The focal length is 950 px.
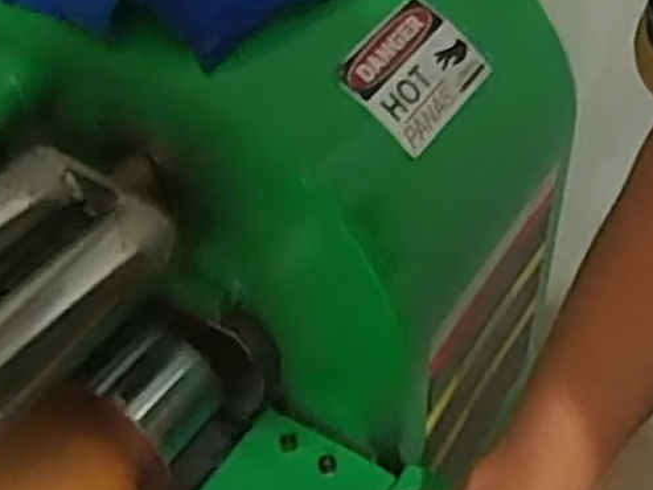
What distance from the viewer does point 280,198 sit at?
0.61 metres

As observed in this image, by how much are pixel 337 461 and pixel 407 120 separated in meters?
0.23

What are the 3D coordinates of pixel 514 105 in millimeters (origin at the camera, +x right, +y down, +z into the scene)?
(135, -101, 673)

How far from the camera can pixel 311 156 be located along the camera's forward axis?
0.60 m

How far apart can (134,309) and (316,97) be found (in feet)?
0.56

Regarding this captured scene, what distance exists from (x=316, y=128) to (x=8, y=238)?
0.641 ft

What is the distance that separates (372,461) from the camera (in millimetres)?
628

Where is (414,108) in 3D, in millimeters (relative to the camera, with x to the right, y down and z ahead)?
(52, -81, 556)

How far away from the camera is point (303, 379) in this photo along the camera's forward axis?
641 millimetres

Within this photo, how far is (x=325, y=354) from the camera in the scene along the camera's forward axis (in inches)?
25.39

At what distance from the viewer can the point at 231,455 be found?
2.051ft

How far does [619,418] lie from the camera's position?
481 millimetres

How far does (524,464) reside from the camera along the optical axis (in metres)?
0.49

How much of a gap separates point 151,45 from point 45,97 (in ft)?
0.24

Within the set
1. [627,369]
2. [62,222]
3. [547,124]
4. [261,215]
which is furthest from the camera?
[547,124]

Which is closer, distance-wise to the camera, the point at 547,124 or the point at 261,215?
the point at 261,215

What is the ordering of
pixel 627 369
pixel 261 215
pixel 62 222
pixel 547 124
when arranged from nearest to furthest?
pixel 627 369
pixel 62 222
pixel 261 215
pixel 547 124

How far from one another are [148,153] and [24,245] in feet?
0.29

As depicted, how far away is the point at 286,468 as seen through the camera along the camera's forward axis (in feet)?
2.03

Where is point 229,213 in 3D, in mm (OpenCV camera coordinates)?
(-60, -20, 594)

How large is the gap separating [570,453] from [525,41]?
313mm

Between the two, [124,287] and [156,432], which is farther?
[156,432]

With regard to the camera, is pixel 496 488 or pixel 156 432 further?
pixel 156 432
